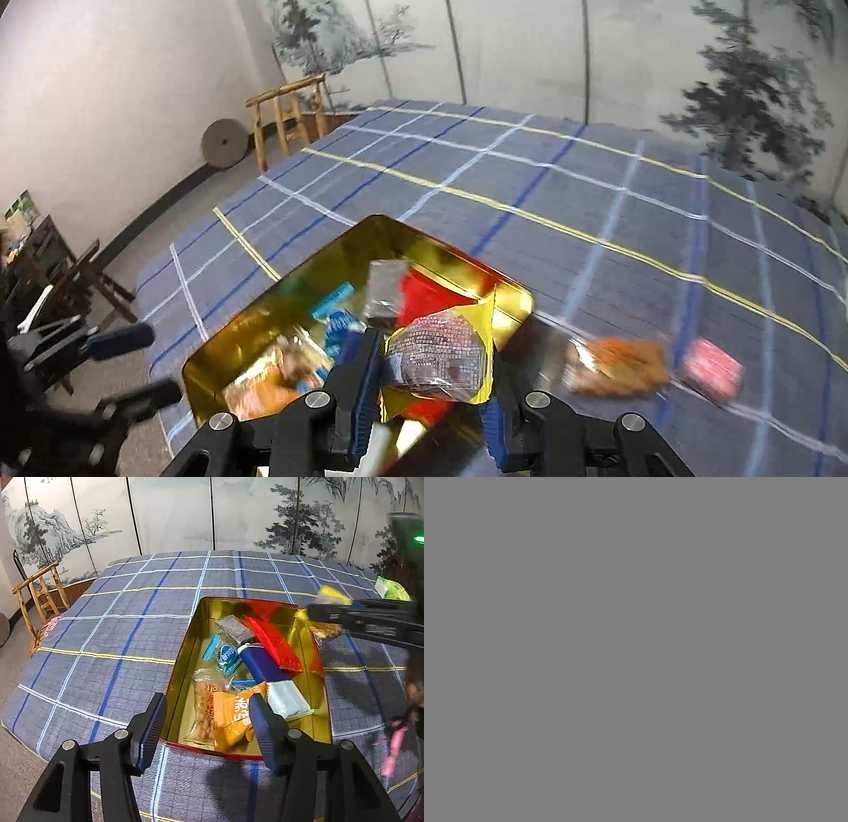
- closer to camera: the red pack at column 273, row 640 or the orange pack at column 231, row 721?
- It looks like the orange pack is nearer.
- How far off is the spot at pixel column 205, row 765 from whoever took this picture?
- The camera is 18 cm from the spot at pixel column 205, row 765.
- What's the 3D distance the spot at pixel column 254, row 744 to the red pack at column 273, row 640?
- I get 14 cm.
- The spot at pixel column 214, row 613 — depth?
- Approximately 32 cm.
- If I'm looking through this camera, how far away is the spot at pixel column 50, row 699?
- I'd say 23 cm.
